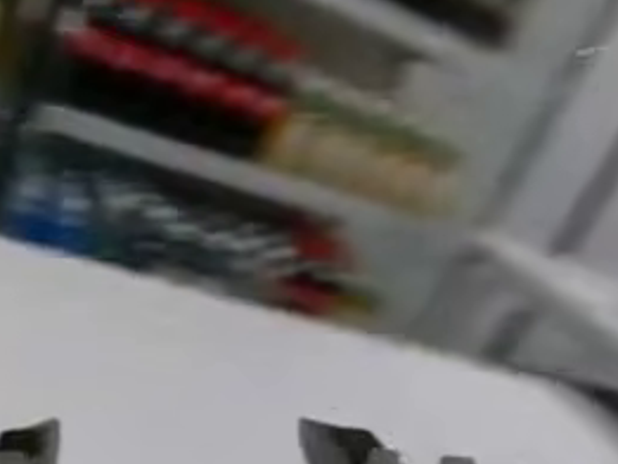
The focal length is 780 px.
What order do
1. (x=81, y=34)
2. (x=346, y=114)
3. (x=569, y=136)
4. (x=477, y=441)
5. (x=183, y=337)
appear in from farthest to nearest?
1. (x=569, y=136)
2. (x=346, y=114)
3. (x=81, y=34)
4. (x=477, y=441)
5. (x=183, y=337)

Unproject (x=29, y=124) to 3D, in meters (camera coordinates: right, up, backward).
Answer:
(-0.426, 0.167, -1.146)

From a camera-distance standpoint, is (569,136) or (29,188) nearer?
(29,188)

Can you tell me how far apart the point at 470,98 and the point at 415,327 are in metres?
0.500

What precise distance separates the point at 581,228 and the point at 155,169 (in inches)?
67.86

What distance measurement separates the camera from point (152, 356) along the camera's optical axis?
517 mm

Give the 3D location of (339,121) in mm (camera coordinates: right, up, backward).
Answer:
(51, 208, -1535)

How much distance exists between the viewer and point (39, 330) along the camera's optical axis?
473 millimetres

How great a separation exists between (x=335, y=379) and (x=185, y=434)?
7.82 inches

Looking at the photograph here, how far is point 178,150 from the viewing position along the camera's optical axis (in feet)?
4.432

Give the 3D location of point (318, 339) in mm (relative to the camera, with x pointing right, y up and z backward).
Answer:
(5, -92, -687)

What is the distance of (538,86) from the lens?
1628 mm

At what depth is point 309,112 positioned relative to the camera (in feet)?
4.899

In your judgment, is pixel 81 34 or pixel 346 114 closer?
pixel 81 34

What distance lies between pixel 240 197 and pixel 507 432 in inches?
42.93

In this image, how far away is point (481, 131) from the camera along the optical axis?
1.718 meters

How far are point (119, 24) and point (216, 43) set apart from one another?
18.1cm

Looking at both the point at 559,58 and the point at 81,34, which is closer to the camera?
the point at 81,34

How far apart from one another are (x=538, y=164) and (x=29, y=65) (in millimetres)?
1902

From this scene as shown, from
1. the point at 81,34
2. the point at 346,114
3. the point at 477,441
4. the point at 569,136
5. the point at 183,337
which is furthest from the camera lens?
the point at 569,136

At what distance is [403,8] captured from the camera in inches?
60.86

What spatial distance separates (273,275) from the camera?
1580 mm

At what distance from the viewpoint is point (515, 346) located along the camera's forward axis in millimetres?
2943
